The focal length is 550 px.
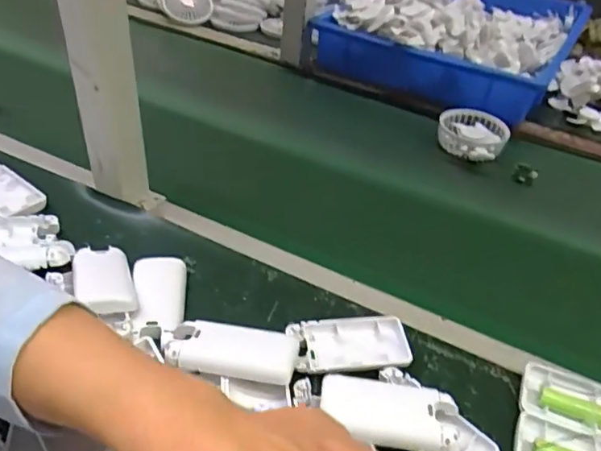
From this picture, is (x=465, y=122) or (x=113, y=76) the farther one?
(x=465, y=122)

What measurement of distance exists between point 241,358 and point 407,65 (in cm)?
57.8

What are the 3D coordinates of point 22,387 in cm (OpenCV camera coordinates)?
(-13.4, 7.8, 26.7)

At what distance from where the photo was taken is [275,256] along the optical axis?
1.693 ft

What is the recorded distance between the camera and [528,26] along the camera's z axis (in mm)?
1049

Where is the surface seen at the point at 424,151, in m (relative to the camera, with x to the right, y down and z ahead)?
(0.160, -0.095, 0.697)

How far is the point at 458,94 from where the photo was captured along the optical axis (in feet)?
2.663

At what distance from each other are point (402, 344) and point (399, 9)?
0.583 m

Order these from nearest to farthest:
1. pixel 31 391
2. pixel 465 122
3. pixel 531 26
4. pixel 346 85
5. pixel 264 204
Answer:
pixel 31 391
pixel 264 204
pixel 465 122
pixel 346 85
pixel 531 26

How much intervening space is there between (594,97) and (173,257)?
2.289 feet

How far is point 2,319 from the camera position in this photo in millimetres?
272

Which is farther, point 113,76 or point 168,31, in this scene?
point 168,31

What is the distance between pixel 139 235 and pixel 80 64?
0.158 metres

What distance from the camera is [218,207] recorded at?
2.167 ft

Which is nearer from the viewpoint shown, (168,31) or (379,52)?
(379,52)

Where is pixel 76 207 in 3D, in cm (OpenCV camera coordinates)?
(-21.7, -1.8, 53.7)

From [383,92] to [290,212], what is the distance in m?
0.292

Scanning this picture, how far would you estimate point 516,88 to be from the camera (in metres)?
0.745

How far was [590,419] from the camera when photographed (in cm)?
39.3

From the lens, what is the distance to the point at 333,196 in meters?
0.647

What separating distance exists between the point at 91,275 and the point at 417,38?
566 millimetres

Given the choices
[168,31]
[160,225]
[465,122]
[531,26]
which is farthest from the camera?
[531,26]

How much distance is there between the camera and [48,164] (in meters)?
0.600
